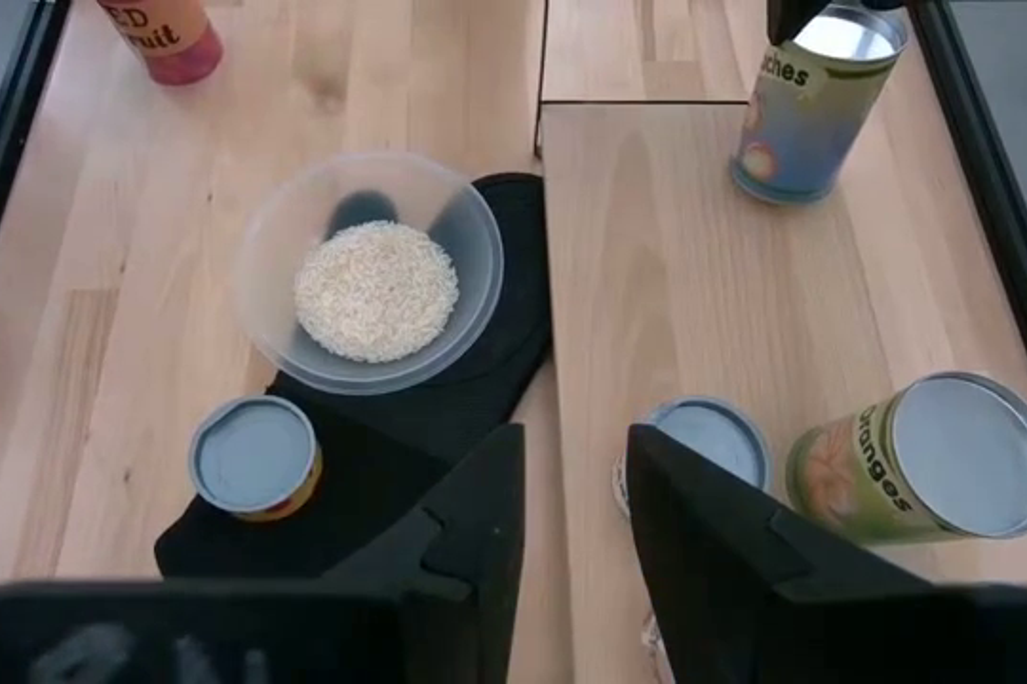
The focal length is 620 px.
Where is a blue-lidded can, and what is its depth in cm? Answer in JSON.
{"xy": [826, 73], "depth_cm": 31.4}
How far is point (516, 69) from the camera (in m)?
0.496
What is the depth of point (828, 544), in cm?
6.2
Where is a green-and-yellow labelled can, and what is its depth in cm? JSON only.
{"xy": [930, 468], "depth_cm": 24.9}
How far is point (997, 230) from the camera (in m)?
0.448
